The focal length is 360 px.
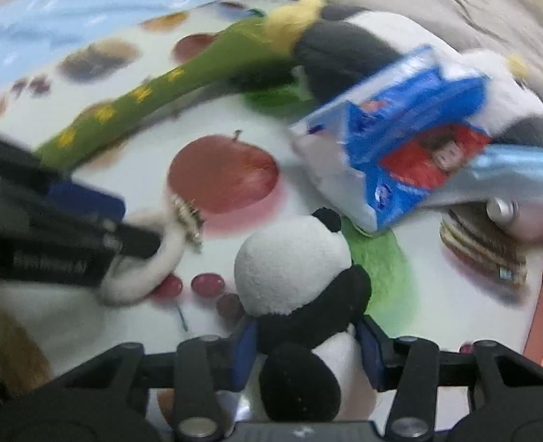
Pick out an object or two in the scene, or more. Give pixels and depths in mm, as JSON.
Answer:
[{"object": "small bottle", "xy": [523, 217], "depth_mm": 254}, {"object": "small panda plush", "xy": [299, 276], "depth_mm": 135}]

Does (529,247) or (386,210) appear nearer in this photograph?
(386,210)

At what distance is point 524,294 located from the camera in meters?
0.245

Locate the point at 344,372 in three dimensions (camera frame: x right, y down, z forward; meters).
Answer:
(0.025, 0.053, 0.116)

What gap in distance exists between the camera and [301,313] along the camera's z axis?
0.431 feet

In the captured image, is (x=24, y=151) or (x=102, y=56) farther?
(x=102, y=56)

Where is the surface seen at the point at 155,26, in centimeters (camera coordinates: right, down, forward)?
(-16.9, -27.5, 44.1)

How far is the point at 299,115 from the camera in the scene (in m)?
0.342

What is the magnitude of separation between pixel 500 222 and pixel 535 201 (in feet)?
0.124

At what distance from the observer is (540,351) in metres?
0.179

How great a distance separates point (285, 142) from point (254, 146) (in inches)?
1.13

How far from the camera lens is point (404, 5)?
50.2 centimetres

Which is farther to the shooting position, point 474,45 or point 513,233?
point 474,45

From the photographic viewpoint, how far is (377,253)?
24.8 cm

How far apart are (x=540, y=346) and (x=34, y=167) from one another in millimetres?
329

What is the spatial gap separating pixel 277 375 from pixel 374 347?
3.2cm

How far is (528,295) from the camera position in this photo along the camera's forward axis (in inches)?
9.63

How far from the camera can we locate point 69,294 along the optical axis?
0.626 ft
